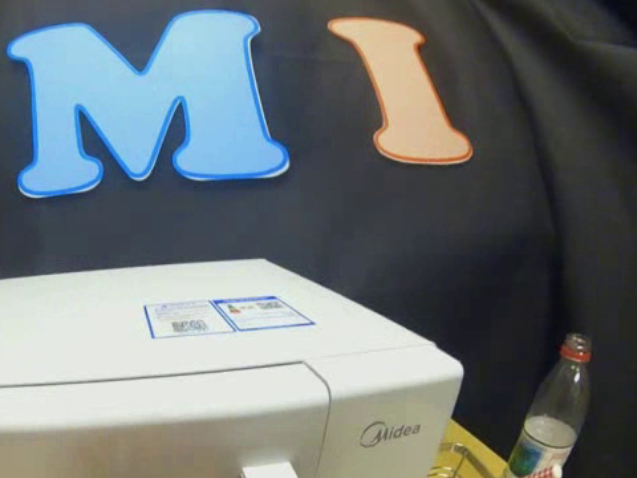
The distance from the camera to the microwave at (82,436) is 10.3 centimeters.
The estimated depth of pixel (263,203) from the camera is 55.6 centimeters.
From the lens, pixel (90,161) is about 48.0 centimeters away.
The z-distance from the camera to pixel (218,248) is 53.5 centimeters.
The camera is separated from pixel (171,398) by 12.0 centimeters.
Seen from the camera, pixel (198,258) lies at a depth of 52.6 centimeters.
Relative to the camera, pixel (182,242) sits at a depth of 51.9 centimeters.
